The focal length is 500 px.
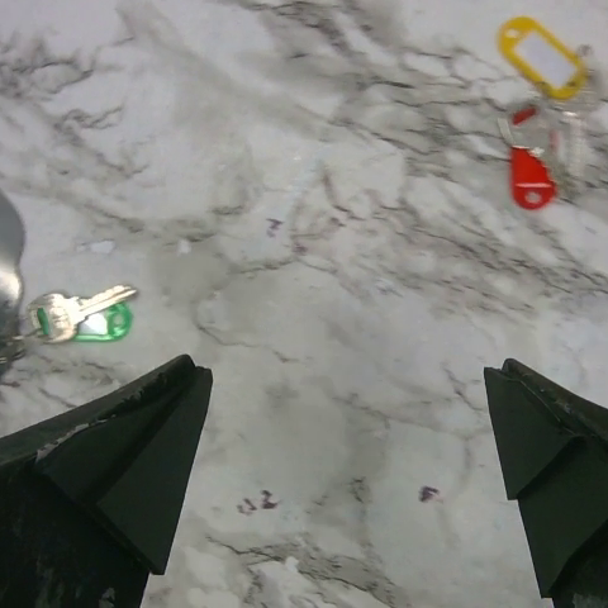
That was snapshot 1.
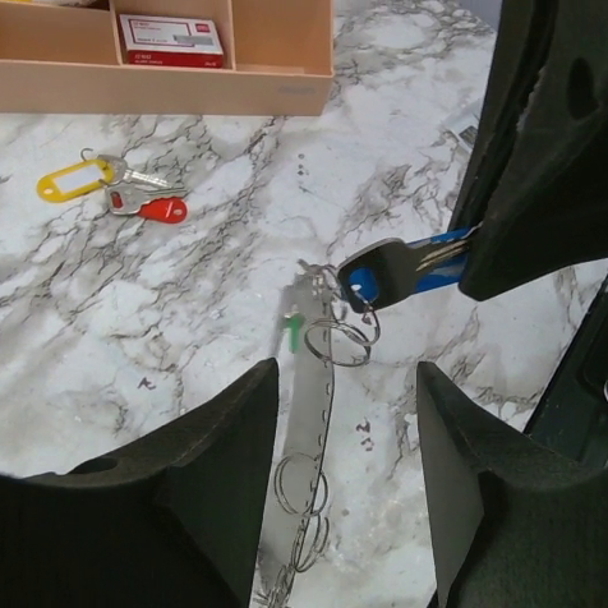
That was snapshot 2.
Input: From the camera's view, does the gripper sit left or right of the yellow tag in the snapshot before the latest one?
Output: left
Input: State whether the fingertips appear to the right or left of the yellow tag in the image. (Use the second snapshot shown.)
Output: right
